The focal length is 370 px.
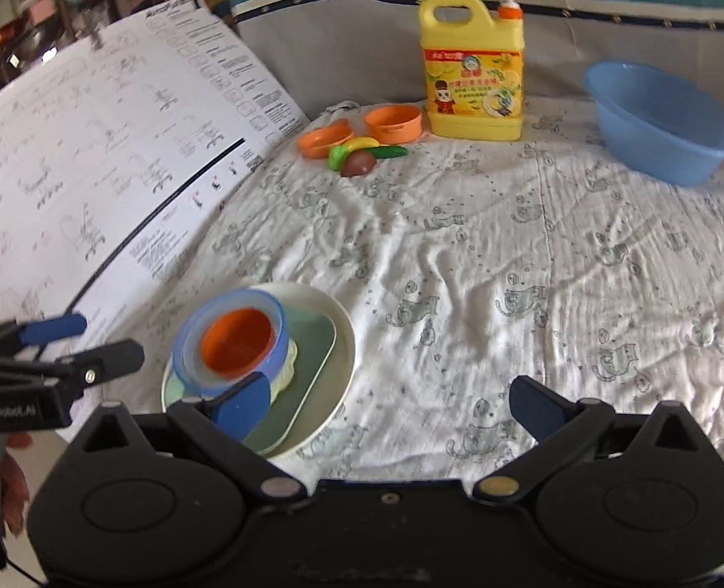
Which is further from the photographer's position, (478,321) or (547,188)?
(547,188)

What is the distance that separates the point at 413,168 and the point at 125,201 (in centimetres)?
43.3

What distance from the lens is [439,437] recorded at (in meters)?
0.25

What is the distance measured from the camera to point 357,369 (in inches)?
11.85

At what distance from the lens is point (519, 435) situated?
9.21 inches

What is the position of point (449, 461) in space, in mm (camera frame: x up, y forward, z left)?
(-115, 232, -58)

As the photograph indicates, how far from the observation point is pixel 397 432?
256 mm

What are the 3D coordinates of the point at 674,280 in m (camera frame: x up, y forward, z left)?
(0.012, 0.280, -0.318)

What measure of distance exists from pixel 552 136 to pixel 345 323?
1.401 feet

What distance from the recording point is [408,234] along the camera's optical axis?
400mm

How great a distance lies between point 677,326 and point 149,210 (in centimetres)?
68.0

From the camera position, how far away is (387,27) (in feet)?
1.88

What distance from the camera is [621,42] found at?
16.00 inches

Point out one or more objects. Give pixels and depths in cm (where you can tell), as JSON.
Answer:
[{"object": "blue-rimmed clear bowl", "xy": [281, 316]}, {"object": "yellow detergent bottle", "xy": [474, 73], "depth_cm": 44.1}, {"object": "white round plate", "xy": [336, 322], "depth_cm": 31.7}, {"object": "green square plate", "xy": [314, 352], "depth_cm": 30.4}, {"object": "blue basin", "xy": [664, 123], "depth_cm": 44.0}, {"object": "small orange bowl", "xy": [237, 340], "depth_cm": 30.4}]

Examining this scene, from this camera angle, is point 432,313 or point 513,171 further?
point 513,171

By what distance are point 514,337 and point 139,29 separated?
2.875 feet

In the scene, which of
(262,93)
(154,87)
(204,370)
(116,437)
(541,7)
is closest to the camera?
(116,437)

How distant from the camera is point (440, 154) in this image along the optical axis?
50.0cm
